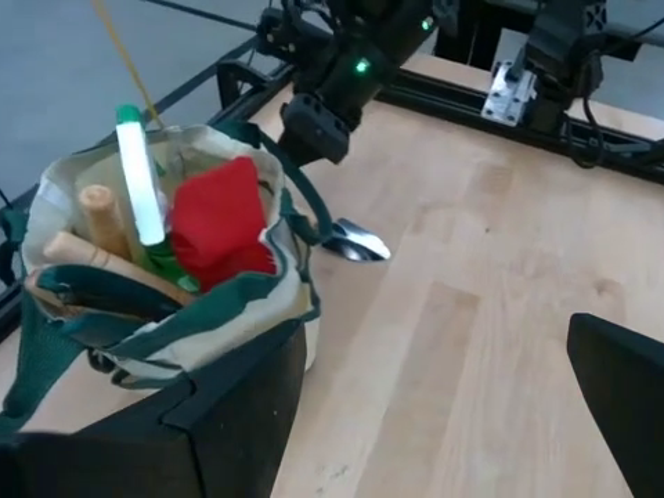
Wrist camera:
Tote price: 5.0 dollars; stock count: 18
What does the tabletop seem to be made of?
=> Light-coloured wood
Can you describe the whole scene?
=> A cloth bag holding several items, some with wooden handles, sits on a table. Dark gripper fingers reach in from the lower edge of the view. Other black robot hardware with small lit lights is mounted near the far edge.
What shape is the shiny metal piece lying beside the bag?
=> Rounded and tapering, like a scoop
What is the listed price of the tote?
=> The tote is listed at 5.0 dollars.
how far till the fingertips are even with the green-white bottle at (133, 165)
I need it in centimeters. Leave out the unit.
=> 16.7
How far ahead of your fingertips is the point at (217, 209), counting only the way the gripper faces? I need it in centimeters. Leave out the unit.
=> 16.5
